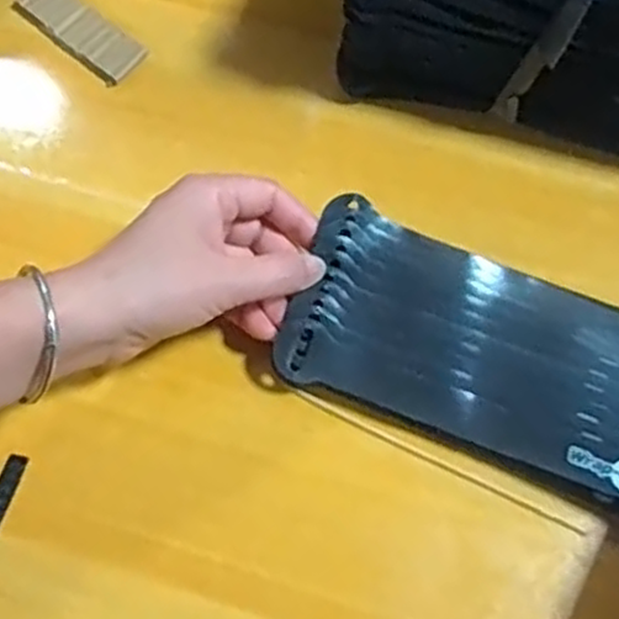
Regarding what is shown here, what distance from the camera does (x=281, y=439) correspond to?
37.8 cm

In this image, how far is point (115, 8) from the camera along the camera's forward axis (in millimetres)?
475

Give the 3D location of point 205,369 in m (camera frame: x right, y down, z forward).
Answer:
(-0.051, 0.028, 0.387)

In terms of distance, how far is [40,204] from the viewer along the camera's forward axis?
42.7 centimetres

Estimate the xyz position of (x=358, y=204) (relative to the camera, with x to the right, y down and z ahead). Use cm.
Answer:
(2.3, -5.1, 39.0)

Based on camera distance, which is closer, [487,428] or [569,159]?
[487,428]

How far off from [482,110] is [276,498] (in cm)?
23.1

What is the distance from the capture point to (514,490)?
376mm

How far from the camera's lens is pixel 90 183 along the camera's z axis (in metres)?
0.433

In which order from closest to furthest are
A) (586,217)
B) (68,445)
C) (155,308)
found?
(155,308)
(68,445)
(586,217)

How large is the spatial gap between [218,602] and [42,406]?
0.395 feet

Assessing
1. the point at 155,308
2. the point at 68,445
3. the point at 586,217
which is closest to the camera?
the point at 155,308

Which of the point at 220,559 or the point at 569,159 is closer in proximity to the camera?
the point at 220,559

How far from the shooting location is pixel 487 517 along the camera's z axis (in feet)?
1.214

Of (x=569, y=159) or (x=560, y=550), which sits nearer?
(x=560, y=550)

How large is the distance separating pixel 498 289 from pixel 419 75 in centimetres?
12.5

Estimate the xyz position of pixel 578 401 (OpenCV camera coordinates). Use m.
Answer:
(0.117, 0.040, 0.368)

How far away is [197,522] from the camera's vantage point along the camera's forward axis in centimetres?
36.3

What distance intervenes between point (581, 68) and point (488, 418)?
178mm

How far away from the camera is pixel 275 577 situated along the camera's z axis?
355 millimetres

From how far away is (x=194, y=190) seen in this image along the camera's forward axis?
356mm

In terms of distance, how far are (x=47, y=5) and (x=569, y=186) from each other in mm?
316

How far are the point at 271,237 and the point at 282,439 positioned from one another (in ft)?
0.314
